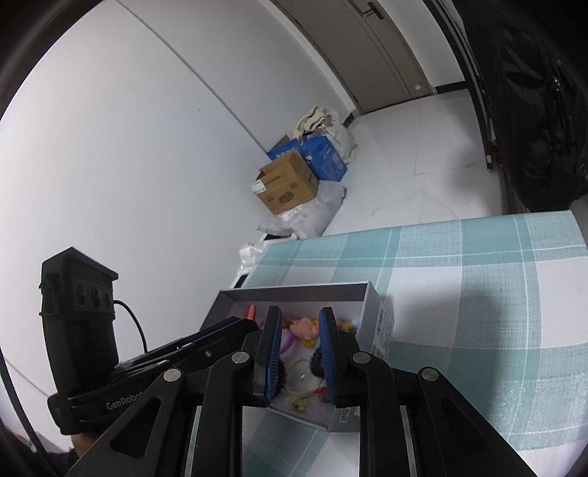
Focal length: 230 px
- please estimate depth for the point at [436, 123]
- 111.5 cm
- The point at [436, 123] and the point at [394, 75]: distance?
- 90.0 cm
- Give me the depth of the point at [361, 275].
- 22.9 cm
